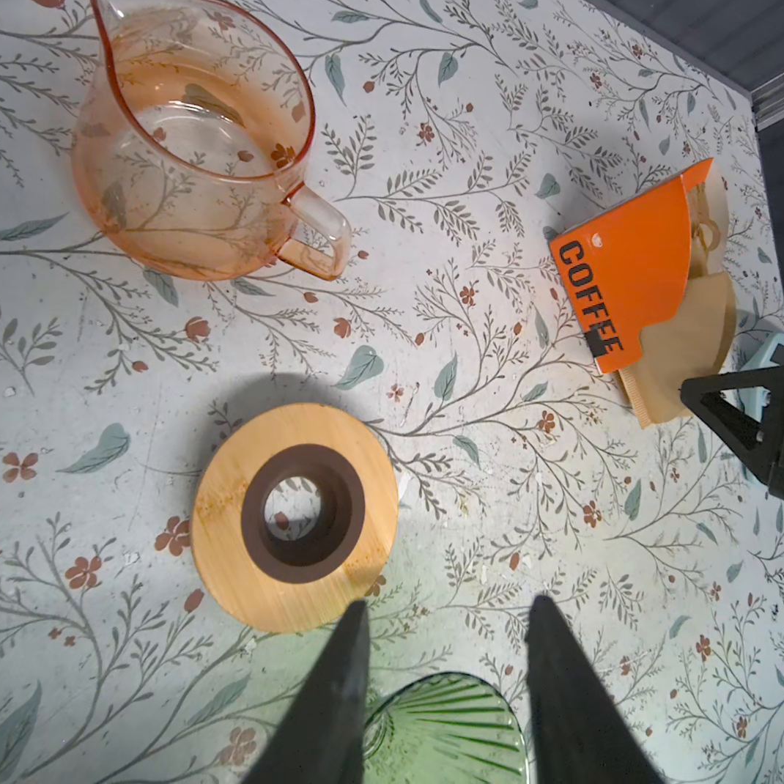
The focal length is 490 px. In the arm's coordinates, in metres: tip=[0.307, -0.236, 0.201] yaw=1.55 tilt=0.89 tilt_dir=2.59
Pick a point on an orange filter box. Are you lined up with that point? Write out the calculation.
Orange filter box: pixel (620, 260)
Spot straight below the gripper: (255, 549)
Offset right in the image ≈ 0.224 m
Offset up in the image ≈ 0.172 m
Image right, in the arm's axes = (cos(yaw), sin(yaw)) = (cos(1.55), sin(1.55)) = (0.021, 1.000)
Image up, in the arm's axes = (-sin(yaw), cos(yaw)) = (-1.000, 0.021)
Move = offset right · image right + offset up · image up = 0.224 · (0.021, 1.000) + 0.172 · (-1.000, 0.021) = (-0.167, 0.228) m
Target = tip + move = (0.307, -0.236) + (-0.167, 0.228) = (0.140, -0.008) m
Length of the move = √((-0.167)² + 0.228²) = 0.283 m
Lined up (within 0.02 m)? 0.283 ≥ 0.02, so no
